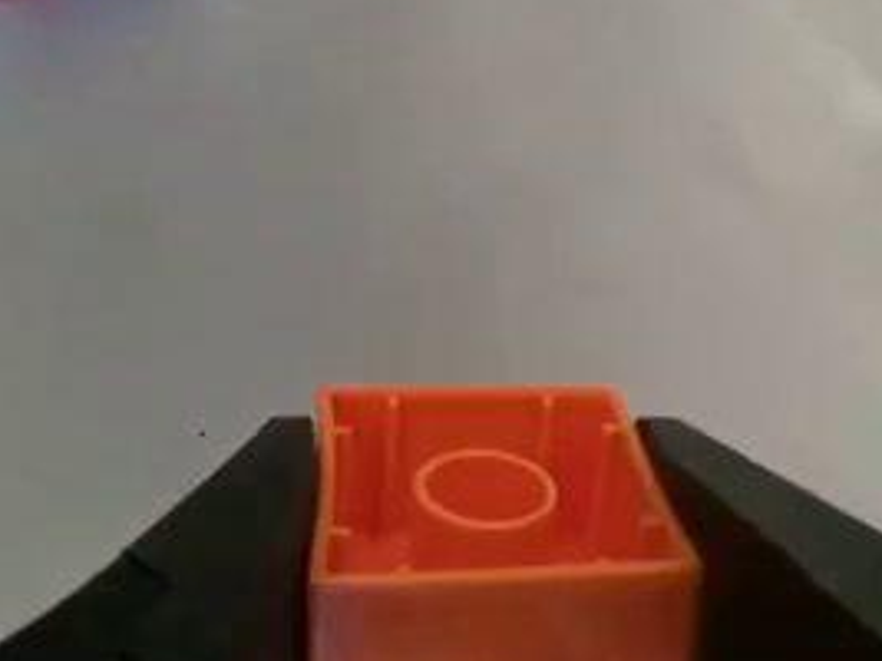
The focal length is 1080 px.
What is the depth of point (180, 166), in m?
0.373
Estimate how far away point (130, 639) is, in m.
0.063
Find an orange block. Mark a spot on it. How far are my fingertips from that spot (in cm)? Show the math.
Where the fingertips would meet: at (460, 473), depth ≈ 10.9 cm
Orange block: at (493, 563), depth ≈ 9.2 cm
Forward = object depth - fingertip depth = 9.2 - 10.9 = -1.7 cm
Right of the fingertips ≈ 0.1 cm
Down from the fingertips ≈ 0.5 cm
Straight-line distance = √(forward² + right² + down²) = √((-1.7)² + 0.1² + 0.5²) = 1.8 cm
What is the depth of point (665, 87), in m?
0.270
